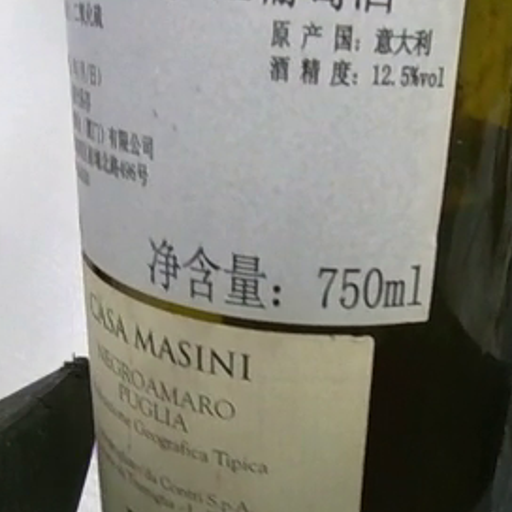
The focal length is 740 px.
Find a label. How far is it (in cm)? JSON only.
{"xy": [266, 68], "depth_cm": 8.1}
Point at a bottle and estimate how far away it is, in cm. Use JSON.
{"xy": [320, 19], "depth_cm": 7.9}
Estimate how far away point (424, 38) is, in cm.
8.2
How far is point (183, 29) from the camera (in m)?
0.081
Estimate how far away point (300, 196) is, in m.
0.085
